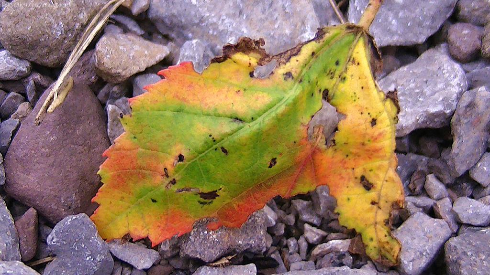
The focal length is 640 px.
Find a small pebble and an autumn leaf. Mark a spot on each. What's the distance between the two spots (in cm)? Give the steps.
Small pebble: pixel (134, 254), depth: about 16.4 cm
Autumn leaf: pixel (256, 141), depth: about 16.0 cm
Gap across the image: about 4.2 cm
Depth gap = 16.4 - 16.0 = 0.4 cm
Distance = sqrt(gap across the image^2 + depth gap^2) = sqrt(4.2^2 + 0.4^2) = 4.2 cm
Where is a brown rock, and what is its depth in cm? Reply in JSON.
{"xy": [59, 155], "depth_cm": 16.8}
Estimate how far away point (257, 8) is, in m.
0.189
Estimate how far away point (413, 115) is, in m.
0.178
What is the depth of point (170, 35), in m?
0.191
